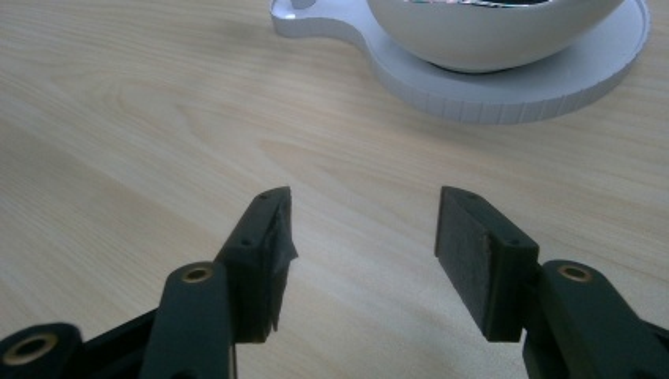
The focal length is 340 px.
From the camera, how far is point <120, 299>? Round it. Use a full sentence.

In this image, the depth of point <120, 299> is roughly 18 cm.

Work out which of point <21, 321> and point <505, 292> is closer to the camera. Use a full sentence.

In this photo, of point <21, 321> and point <505, 292>, the one closer to the camera is point <505, 292>.

Is point <523, 267> in excess of 5 cm from the lens? (yes/no)

Yes

